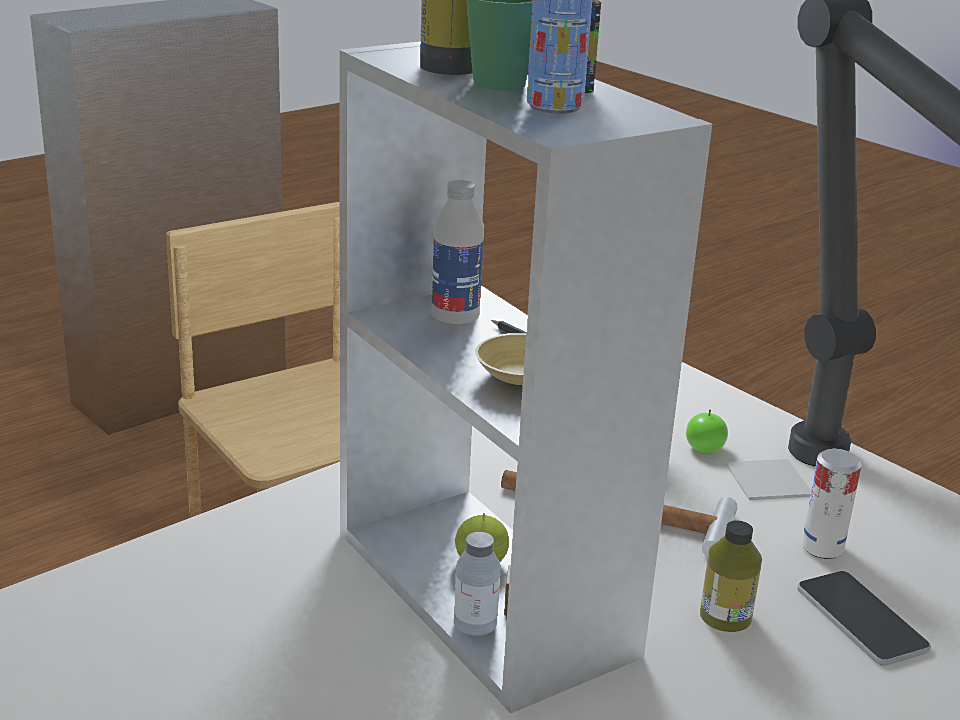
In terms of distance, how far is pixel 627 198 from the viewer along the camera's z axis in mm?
1162

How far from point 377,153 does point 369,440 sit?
0.360 metres

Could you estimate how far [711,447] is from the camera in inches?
72.52

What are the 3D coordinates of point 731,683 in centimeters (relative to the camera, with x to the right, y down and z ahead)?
(27.3, 35.2, 142.1)

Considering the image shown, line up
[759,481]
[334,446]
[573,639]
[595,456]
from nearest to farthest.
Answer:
1. [595,456]
2. [573,639]
3. [759,481]
4. [334,446]

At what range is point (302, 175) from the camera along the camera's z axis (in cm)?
573.7

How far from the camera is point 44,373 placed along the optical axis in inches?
156.13

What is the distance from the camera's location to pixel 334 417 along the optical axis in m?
2.862

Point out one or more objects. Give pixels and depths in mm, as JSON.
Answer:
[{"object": "bottle", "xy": [731, 579], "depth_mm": 1470}]

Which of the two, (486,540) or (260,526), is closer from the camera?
(486,540)

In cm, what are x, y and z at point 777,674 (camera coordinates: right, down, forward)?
(32.7, 34.6, 143.8)

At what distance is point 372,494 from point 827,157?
2.434ft

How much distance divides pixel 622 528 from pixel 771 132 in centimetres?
566.9

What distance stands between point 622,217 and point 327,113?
18.510 ft

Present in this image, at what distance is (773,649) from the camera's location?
4.845 ft

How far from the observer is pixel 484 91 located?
4.101 feet

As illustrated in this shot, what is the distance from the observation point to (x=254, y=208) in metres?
3.699

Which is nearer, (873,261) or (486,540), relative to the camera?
(486,540)
